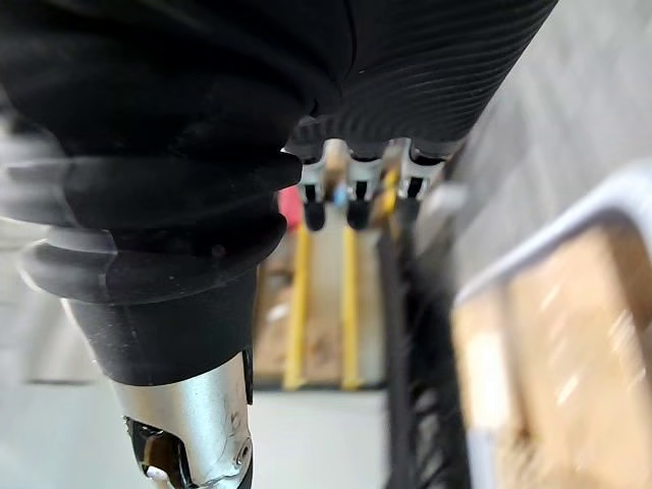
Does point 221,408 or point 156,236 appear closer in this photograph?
point 156,236

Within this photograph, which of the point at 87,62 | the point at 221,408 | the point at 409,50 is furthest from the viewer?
the point at 221,408

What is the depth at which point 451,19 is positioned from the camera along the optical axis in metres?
0.059

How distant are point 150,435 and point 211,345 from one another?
0.034 m

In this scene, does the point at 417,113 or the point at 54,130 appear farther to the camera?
the point at 417,113

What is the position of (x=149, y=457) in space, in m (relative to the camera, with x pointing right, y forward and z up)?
(-0.046, 0.084, -0.055)

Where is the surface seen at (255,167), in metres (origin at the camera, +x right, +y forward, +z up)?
(-0.012, 0.059, 0.017)

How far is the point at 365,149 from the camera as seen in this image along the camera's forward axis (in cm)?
12.0

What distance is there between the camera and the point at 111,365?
0.071 m

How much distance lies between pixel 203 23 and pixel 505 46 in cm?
6.1

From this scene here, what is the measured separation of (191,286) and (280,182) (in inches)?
1.08

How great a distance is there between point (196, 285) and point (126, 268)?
0.040 ft

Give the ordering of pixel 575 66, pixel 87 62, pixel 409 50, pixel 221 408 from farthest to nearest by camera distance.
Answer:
pixel 575 66
pixel 221 408
pixel 409 50
pixel 87 62

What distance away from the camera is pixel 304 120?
74mm

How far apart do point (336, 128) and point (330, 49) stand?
1.53 inches

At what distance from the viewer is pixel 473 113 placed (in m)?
0.090

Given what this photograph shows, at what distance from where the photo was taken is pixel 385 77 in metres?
0.070

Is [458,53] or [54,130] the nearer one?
[54,130]

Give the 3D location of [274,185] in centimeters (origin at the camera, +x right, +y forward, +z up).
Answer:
(-0.9, 6.4, 1.5)

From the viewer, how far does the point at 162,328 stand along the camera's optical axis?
6.7 centimetres

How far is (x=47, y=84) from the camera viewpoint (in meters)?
0.038

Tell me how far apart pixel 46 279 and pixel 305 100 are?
5.7cm

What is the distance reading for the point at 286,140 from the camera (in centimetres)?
6.6
